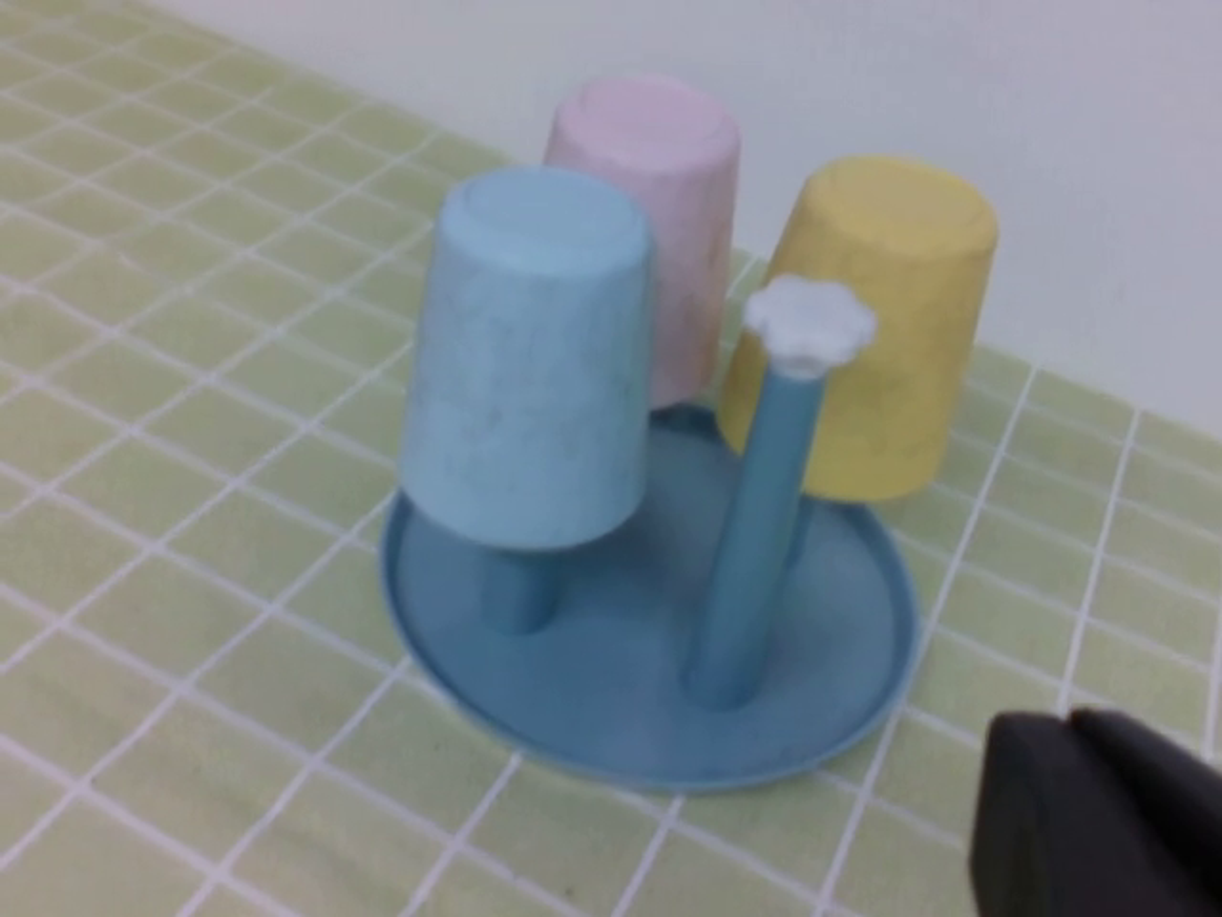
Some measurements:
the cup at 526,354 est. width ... 6.4 cm
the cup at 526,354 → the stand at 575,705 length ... 12.8 cm
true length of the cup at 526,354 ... 10.7 cm
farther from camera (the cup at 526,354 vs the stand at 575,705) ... The stand
